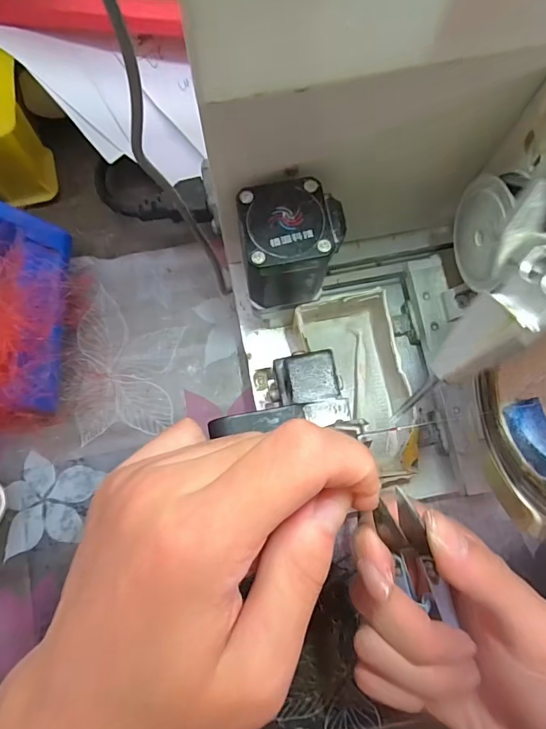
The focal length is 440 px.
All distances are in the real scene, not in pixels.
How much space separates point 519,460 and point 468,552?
0.047m

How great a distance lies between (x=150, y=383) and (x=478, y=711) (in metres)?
0.255

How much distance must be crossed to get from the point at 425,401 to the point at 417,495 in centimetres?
5.9

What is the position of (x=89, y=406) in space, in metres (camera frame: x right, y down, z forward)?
(-0.128, 0.030, 0.304)

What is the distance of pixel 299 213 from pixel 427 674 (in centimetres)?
20.5

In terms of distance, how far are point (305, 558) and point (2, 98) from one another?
309 millimetres

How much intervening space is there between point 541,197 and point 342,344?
16.0 cm

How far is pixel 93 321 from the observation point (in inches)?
12.43

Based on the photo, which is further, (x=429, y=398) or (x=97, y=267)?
(x=97, y=267)

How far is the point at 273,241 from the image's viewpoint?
210 millimetres

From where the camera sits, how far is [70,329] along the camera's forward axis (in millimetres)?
312

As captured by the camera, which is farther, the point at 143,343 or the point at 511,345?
the point at 143,343

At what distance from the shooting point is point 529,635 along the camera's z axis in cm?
15.2

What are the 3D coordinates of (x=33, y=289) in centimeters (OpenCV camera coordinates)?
(-14.6, -4.5, 27.1)

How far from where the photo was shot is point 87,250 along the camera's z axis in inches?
12.81

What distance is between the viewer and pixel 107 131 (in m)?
0.304

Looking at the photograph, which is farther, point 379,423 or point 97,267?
point 97,267

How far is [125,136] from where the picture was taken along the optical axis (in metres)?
0.310

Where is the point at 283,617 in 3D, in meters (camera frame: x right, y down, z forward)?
(0.003, 0.071, 0.119)

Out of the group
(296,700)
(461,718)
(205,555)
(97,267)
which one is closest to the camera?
(205,555)

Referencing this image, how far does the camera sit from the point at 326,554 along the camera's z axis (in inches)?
5.11

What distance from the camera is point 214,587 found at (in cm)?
10.7

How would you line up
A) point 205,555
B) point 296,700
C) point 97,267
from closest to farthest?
point 205,555 < point 296,700 < point 97,267
